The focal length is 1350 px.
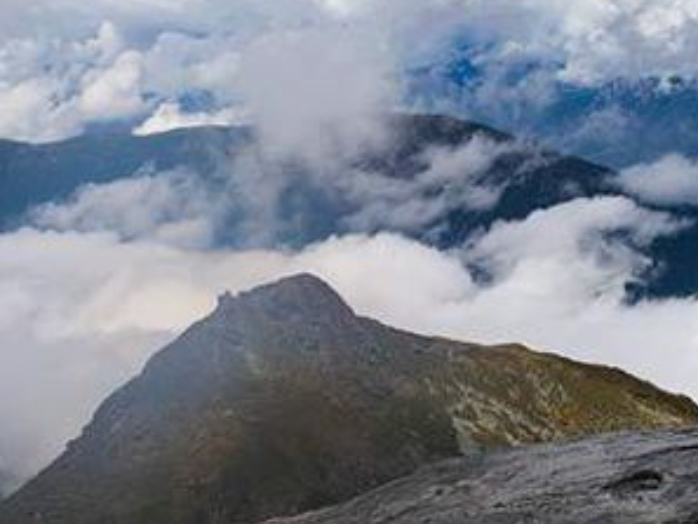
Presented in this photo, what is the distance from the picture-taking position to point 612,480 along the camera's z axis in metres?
67.3

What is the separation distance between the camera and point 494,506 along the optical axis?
6893cm

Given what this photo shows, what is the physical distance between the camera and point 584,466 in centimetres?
7180

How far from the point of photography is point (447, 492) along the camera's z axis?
74.5 metres

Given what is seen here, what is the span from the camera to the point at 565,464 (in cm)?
7353

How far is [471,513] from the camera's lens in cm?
6860

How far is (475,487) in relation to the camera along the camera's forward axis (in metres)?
73.8
